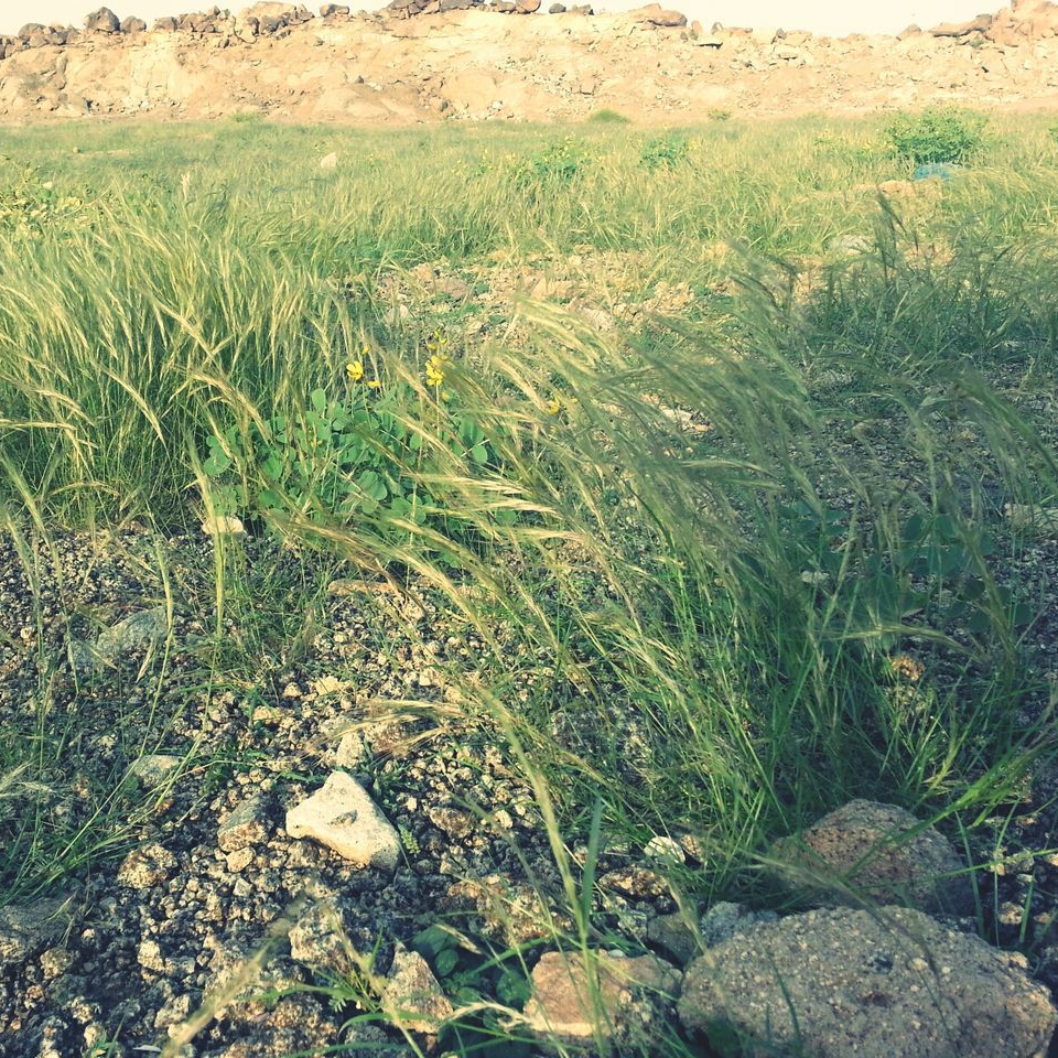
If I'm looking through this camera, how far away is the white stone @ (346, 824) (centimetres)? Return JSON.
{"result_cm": 85.3}

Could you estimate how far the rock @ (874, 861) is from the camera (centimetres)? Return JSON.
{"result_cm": 77.1}

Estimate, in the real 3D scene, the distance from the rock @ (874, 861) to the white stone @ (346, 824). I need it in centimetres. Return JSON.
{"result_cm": 31.9}

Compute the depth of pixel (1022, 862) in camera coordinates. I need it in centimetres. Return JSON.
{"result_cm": 78.4}

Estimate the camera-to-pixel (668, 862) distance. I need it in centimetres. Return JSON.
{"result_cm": 81.9}

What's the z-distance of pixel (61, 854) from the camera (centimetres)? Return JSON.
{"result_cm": 85.4}

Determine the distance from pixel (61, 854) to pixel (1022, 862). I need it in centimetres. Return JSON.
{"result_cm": 58.8}

